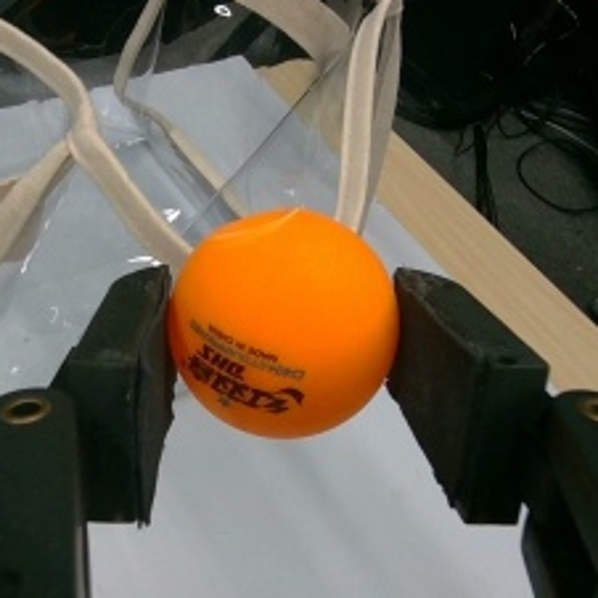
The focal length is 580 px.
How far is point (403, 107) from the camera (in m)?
1.56
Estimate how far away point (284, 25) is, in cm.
33.5
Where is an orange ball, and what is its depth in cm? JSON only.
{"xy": [284, 313], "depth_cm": 7.4}
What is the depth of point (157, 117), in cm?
43.4
